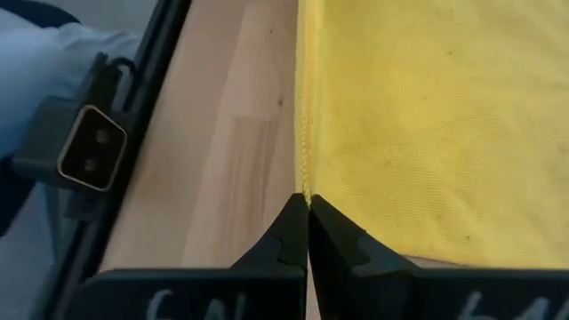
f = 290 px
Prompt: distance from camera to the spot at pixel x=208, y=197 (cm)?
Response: 20 centimeters.

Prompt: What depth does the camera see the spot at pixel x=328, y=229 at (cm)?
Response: That's 8 centimeters.

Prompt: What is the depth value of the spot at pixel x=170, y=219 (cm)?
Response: I'd estimate 19 centimeters.

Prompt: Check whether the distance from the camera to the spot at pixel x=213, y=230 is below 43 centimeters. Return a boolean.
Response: True

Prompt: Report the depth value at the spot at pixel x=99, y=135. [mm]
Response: Maybe 166 millimeters.

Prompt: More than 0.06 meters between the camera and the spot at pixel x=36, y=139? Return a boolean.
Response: True

